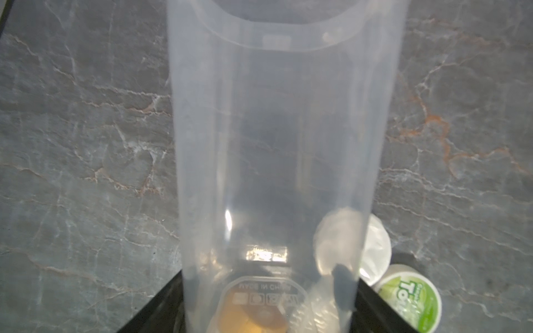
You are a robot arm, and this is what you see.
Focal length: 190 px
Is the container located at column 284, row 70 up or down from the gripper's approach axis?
up
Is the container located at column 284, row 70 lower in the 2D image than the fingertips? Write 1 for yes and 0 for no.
0
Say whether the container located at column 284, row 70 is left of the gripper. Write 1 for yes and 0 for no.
0
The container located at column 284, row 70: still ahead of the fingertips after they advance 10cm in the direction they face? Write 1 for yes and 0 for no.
0
